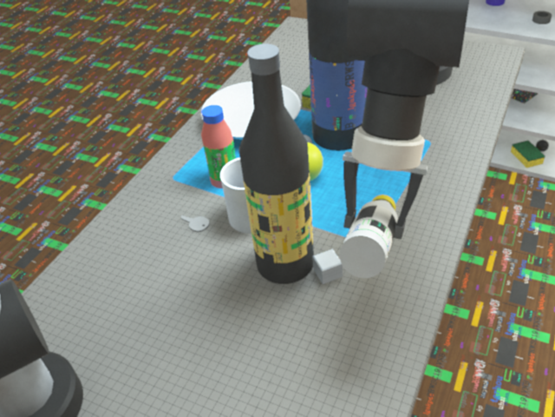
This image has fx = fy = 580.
Can you tell how far the block located at [327, 266] is from the camera, in cm? Reply in plain English.
Estimated at 70.9 centimeters.
Please identify which of the key located at [197, 223] and the bottle located at [276, 176] is nearest the camera. Reply in plain English.
It's the bottle.
Compute the depth of the spot at pixel [208, 159] in camera coordinates. Use cm. Reply in plain English.
About 84.5 centimeters.
Work out how far the spot at pixel [321, 166] is from the camera's viewpoint. Use cm. Reply in plain English.
Approximately 84.8 centimeters.
Check whether the distance from the camera to the spot at pixel [505, 6] exceeds 89 centimeters. True or false?
true
Measure the bottle located at [276, 176] to the key located at [197, 223], straight line. Use cm. Reply in plain English.
They're about 24.3 centimeters apart.
